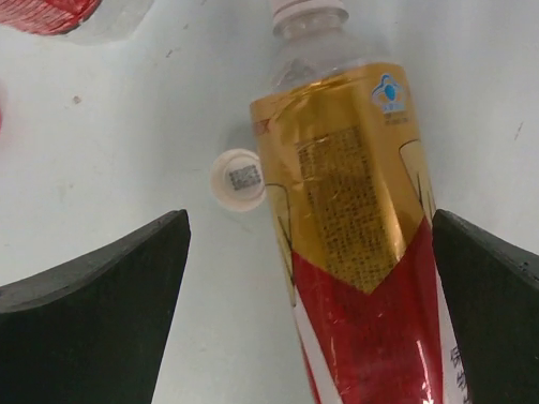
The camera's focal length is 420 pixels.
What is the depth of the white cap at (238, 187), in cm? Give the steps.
Real size ≈ 3.3 cm
Opposite edges: (230, 150), (243, 211)
Size in pixels = sqrt((243 - 230)^2 + (211 - 150)^2) = 62 px
Distance from the camera = focal length * real size / size in pixels = 420 * 3.3 / 62 = 22.4 cm
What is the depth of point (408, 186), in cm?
14.1
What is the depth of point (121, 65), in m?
0.22
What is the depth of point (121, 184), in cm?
22.5
